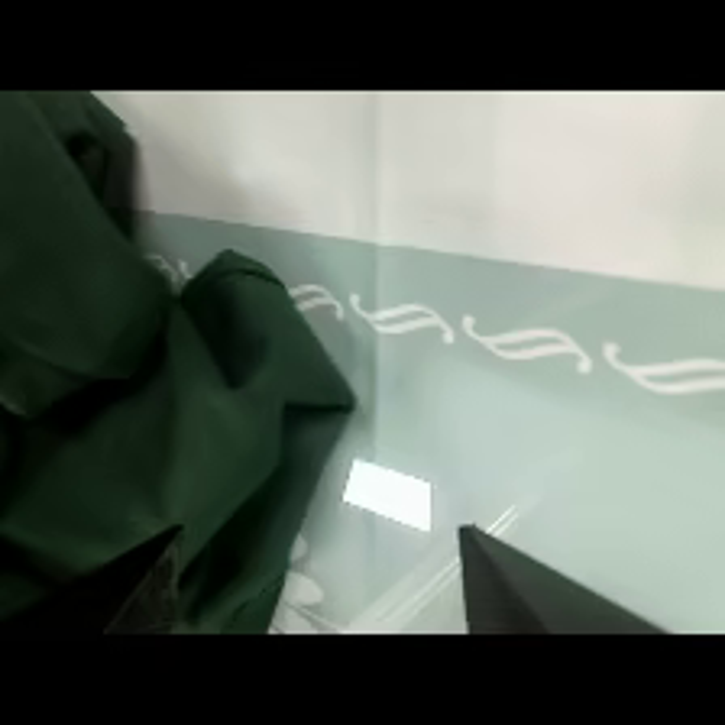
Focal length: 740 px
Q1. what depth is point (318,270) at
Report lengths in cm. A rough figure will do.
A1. Approximately 21 centimeters.

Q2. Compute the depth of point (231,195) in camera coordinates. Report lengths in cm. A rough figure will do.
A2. Approximately 22 centimeters.

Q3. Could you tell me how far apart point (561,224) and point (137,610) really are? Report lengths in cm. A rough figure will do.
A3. Approximately 12 centimeters.

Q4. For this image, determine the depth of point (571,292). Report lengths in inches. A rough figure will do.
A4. Approximately 6 inches.

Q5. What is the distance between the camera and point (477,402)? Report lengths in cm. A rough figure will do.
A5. Approximately 19 centimeters.

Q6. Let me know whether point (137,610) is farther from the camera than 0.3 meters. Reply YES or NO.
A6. NO.

